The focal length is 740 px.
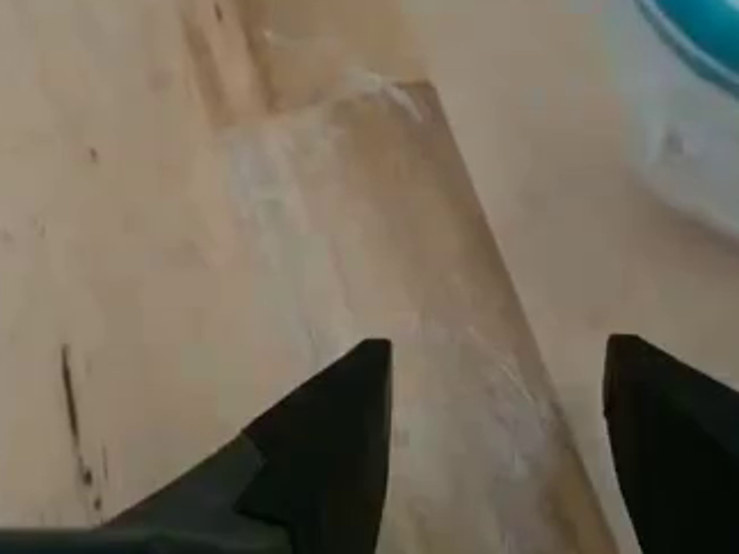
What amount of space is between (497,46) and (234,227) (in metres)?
0.06

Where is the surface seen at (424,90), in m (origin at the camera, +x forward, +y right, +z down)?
(0.144, 0.011, -0.036)

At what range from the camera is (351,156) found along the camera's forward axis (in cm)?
13.9

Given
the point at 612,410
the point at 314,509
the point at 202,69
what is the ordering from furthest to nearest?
the point at 202,69, the point at 612,410, the point at 314,509

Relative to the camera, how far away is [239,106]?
0.468 ft

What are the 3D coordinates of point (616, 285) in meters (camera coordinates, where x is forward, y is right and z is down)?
(0.130, 0.044, 0.001)

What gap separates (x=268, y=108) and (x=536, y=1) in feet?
0.20

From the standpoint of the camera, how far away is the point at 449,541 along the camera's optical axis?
11.5cm

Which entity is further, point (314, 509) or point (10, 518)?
point (10, 518)

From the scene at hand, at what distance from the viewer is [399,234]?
0.437 feet

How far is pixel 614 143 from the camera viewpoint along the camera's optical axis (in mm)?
140

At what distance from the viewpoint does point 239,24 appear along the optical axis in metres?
0.15

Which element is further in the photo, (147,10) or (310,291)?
(147,10)

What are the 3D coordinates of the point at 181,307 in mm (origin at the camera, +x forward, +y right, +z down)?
(129, -31, 5)

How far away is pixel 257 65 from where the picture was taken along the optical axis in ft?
0.48

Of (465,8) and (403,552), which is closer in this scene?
(403,552)

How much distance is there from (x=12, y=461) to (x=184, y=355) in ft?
0.10

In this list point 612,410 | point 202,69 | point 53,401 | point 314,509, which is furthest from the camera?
point 202,69

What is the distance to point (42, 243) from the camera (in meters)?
0.13

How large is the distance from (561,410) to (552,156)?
48 millimetres

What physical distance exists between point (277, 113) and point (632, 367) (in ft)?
0.27

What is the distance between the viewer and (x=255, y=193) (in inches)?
5.37

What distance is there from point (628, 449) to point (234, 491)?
54 millimetres
